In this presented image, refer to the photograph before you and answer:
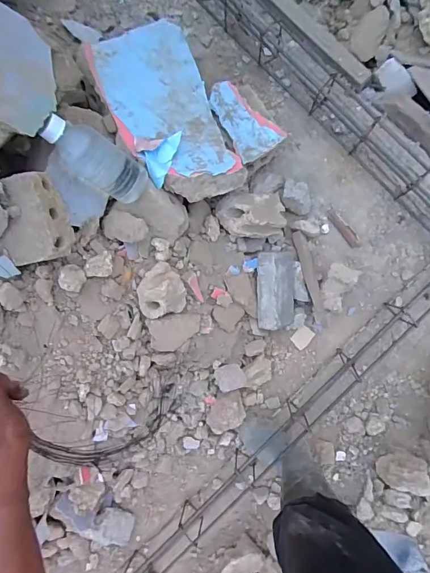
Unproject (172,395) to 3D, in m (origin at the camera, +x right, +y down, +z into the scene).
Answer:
(-0.112, 0.286, 1.018)

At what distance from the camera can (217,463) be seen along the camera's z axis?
3.667 ft

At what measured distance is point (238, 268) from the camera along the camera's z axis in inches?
42.17

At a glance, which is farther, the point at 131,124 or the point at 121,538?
the point at 121,538

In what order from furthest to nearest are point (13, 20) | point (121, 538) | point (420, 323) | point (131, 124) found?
1. point (420, 323)
2. point (121, 538)
3. point (131, 124)
4. point (13, 20)

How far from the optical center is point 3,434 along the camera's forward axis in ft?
1.16

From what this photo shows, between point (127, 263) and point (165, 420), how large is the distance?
1.418 ft

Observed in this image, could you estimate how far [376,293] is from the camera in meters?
1.16

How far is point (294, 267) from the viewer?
1095mm

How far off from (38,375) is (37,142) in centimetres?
49.4

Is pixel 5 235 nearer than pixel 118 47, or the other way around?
pixel 5 235

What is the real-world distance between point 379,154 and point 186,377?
0.83 metres

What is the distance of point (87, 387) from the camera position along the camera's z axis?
2.892ft

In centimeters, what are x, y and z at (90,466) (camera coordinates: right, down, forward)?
(-31.1, 45.0, 97.3)

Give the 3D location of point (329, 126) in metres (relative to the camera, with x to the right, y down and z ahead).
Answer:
(0.343, -0.478, 1.161)

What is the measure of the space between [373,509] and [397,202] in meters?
0.86

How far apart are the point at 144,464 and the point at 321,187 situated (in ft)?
3.16

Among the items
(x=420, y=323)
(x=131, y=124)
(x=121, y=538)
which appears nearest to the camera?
(x=131, y=124)

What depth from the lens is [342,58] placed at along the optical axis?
3.879 ft

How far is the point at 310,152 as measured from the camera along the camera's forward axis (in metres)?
1.20

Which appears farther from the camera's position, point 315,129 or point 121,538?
point 315,129

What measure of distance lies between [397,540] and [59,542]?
85.5 centimetres

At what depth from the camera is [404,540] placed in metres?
0.96
